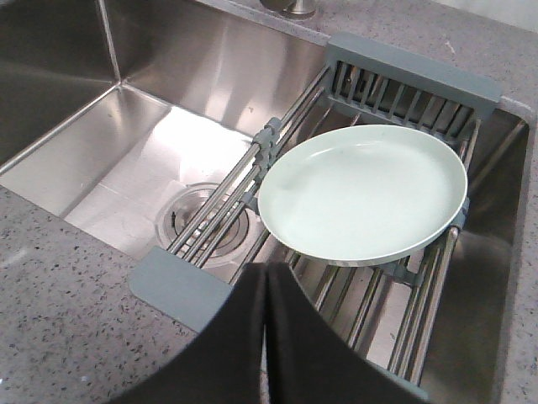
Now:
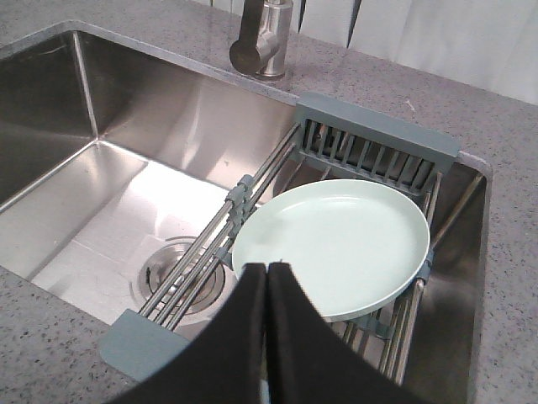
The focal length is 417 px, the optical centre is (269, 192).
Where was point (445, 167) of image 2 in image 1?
[485, 113]
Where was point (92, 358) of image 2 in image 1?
[122, 291]
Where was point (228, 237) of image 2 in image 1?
[253, 182]
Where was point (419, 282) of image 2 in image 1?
[452, 230]
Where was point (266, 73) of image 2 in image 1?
[295, 11]
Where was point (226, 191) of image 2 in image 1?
[250, 138]
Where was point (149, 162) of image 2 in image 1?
[172, 108]
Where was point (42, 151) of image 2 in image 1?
[66, 94]
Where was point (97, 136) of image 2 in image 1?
[119, 80]
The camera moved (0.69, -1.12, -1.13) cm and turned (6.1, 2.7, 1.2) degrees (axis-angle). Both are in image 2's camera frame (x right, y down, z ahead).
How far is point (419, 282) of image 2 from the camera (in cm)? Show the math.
Same point in image 1: (452, 230)
Lens distortion: small
Without the rotation = (452, 230) rotated by (-6.1, -2.7, -1.2) degrees = (433, 271)
Shift in x = 433 - 419 = 14 px
Pixels from centre = 433 - 269 = 164 px
Depth = (focal length * move right - pixels from centre * move ahead) / shift = (417 * 0.69 - 164 * (-1.13)) / 14 = (287.73 - (-185.32)) / 14 = 473.05 / 14 = 33.8 cm
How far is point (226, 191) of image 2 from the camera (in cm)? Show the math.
Same point in image 1: (250, 138)
Lens distortion: small
Without the rotation = (250, 138) rotated by (-6.1, -2.7, -1.2) degrees = (230, 183)
Shift in y = 183 - 191 = -8 px, too small to triangulate
Depth: about 65.8 cm
